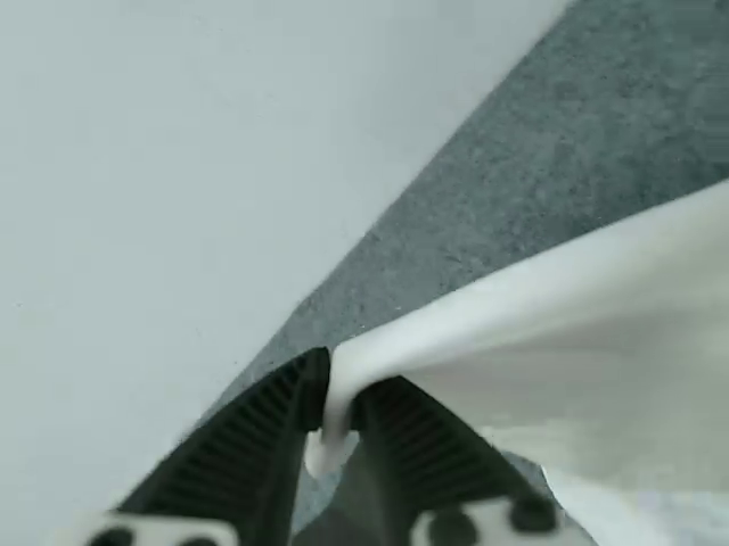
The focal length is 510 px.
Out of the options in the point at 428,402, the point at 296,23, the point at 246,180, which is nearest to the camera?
the point at 428,402

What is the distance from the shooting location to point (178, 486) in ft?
0.28

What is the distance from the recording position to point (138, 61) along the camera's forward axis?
298 mm

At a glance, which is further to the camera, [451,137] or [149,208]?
[451,137]

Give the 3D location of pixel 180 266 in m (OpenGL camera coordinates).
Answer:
(-0.137, 0.005, -0.388)

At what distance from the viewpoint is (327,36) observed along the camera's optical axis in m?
0.34

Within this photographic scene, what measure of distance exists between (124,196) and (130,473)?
30.3 cm

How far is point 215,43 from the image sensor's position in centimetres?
31.2

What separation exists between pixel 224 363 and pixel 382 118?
0.26 meters

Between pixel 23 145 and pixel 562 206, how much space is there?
324 millimetres

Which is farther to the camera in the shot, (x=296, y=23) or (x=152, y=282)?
(x=152, y=282)

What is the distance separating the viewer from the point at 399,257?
0.40m

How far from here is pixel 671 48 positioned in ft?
1.05

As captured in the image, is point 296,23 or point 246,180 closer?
point 296,23

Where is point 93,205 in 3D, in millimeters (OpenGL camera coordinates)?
(-173, 44, -334)

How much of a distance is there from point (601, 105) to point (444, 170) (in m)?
0.12

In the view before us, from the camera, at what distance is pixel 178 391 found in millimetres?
464

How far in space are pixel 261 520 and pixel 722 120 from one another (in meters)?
0.32

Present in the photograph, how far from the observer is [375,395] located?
116mm

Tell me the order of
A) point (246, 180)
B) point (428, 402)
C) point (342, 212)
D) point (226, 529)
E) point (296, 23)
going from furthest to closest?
point (342, 212), point (246, 180), point (296, 23), point (428, 402), point (226, 529)

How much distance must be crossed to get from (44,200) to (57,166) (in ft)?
0.08

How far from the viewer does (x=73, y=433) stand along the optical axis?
0.44 metres

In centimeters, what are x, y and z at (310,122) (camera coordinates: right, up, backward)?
(-3.7, 11.0, -37.2)
